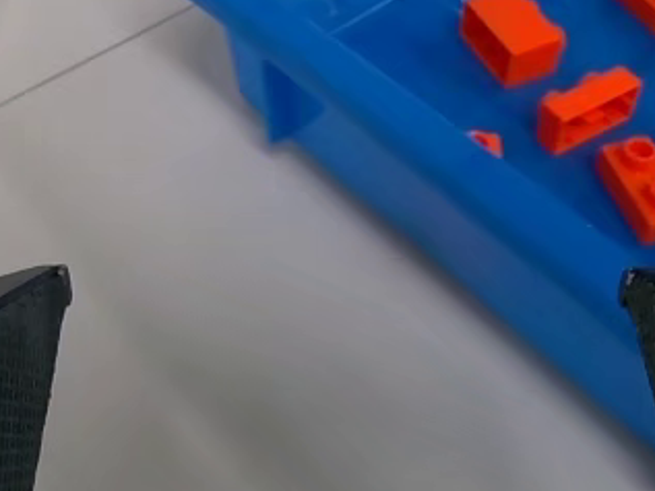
Out of the surface at (424, 62) and the surface at (244, 316), the one further from the camera is the surface at (424, 62).
Between the surface at (244, 316) and the surface at (224, 329), the distance is 7 mm.
Between the surface at (286, 357) and the surface at (178, 178), the one more in the foreground is the surface at (286, 357).
The camera sees the surface at (224, 329) at a depth of 220 mm.
The segment joining the surface at (286, 357) and the surface at (178, 178) has a length of 74 mm.
distance from the surface at (463, 271) to the surface at (288, 209) is roughly 58 mm
